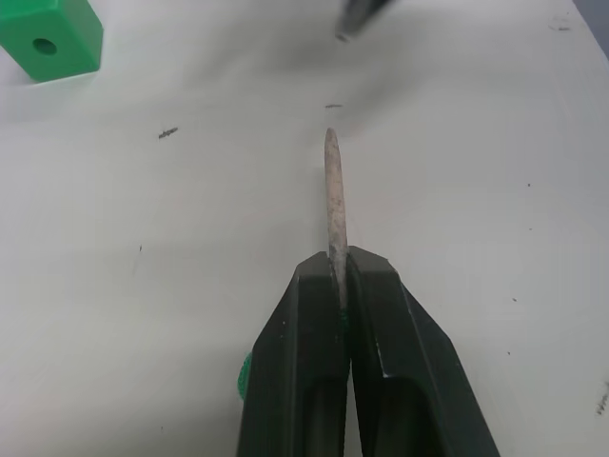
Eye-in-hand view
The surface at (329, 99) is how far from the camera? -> approximately 13.8cm
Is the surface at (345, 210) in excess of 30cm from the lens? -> no
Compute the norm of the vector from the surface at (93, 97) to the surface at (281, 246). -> approximately 10.5cm
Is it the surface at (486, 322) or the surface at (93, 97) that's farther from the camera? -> the surface at (93, 97)
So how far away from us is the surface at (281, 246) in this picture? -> approximately 11.3cm
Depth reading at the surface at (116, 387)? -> approximately 9.9cm
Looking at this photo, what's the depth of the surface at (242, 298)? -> approximately 10.7cm
